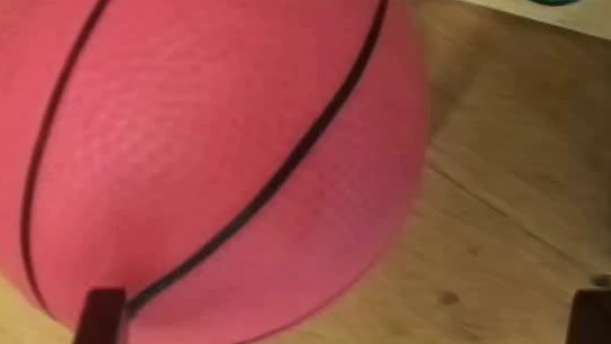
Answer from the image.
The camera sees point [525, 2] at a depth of 24.5 centimetres.
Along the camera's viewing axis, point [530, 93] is 26.2 centimetres out.
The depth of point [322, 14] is 16.2 centimetres.
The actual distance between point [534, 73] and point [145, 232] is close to 14.9 centimetres.
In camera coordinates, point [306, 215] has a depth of 16.3 centimetres.
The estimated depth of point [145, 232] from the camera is 15.6 centimetres.
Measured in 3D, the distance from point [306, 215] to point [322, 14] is 3.9 centimetres.
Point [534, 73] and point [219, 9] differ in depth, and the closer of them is point [219, 9].
